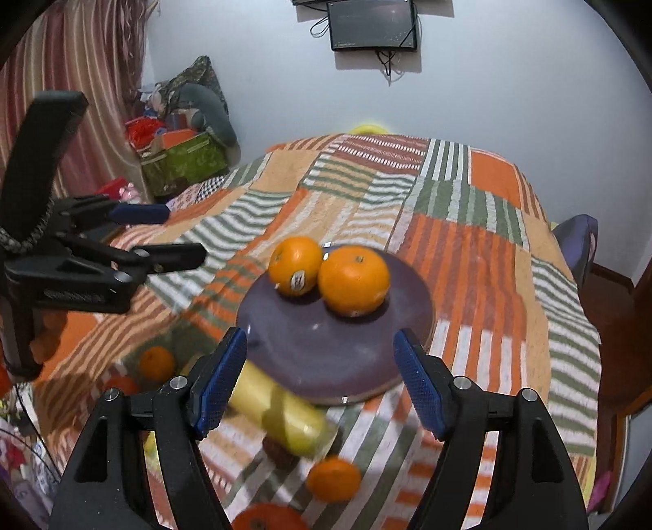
**Is it the spot at pixel (x=415, y=475) or the spot at pixel (x=242, y=273) that's closer to the camera?**
the spot at pixel (x=415, y=475)

**Pick the farther one: the spot at pixel (x=388, y=387) or the spot at pixel (x=467, y=291).**
the spot at pixel (x=467, y=291)

**The spot at pixel (x=123, y=221) nearer to the lens than the spot at pixel (x=213, y=342)?**
yep

**Under 0.68 metres from the camera, the spot at pixel (x=483, y=260)?**
yep

**How far does the spot at pixel (x=213, y=342) sit from the spot at pixel (x=415, y=475) in m?**
0.225 metres

**I need the actual distance from the spot at pixel (x=467, y=291) to the spot at pixel (x=242, y=273), not the on-screen one. (Unit: m)**
0.266 metres

